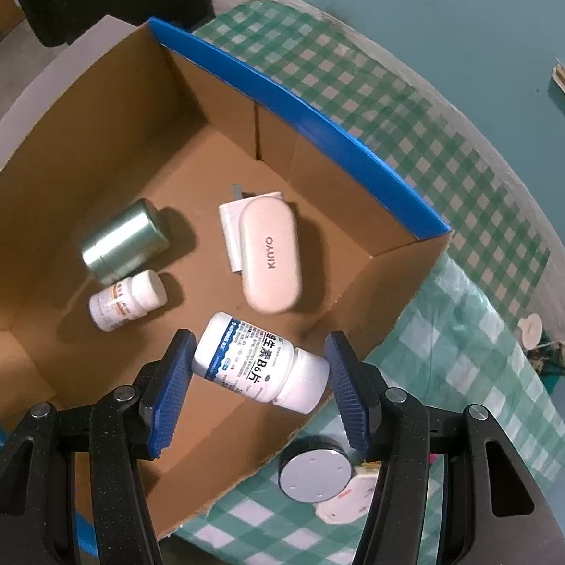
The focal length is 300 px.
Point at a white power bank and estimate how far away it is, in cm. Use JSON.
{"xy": [267, 221], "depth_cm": 18.0}
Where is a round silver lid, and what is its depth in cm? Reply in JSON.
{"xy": [315, 475], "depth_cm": 18.7}
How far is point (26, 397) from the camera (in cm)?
18.3
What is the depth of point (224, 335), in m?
0.105
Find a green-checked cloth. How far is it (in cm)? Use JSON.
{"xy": [299, 50], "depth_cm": 62.5}
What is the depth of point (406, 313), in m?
0.225
